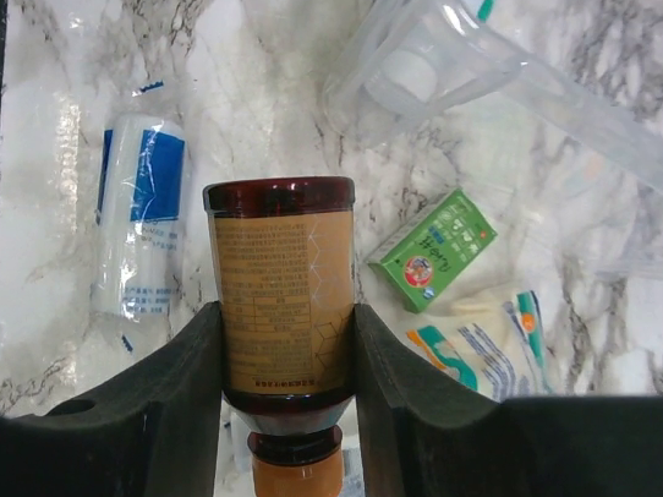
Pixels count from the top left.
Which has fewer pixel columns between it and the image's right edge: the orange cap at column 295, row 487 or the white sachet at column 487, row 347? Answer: The white sachet
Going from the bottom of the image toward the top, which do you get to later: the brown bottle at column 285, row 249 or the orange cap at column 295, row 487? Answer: The brown bottle
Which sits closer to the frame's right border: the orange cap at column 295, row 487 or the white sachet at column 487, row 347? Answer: The white sachet
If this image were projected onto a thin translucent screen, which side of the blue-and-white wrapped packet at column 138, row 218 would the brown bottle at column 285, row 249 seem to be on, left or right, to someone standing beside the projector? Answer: Right
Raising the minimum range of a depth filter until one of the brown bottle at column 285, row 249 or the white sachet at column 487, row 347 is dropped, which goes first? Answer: The brown bottle
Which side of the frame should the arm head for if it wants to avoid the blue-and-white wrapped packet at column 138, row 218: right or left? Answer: Right
